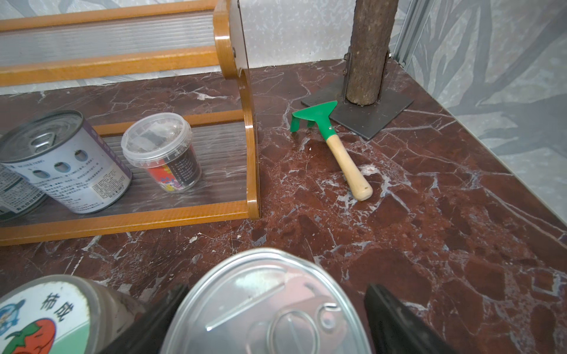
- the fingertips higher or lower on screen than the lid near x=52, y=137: lower
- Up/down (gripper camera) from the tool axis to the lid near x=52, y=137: up
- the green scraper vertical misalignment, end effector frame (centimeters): 3.7 up
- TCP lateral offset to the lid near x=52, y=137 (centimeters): 22.0 to the left
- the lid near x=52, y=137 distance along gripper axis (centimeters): 12.5
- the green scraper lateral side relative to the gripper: right
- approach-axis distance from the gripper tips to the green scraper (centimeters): 23.7
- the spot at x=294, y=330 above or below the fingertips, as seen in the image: below
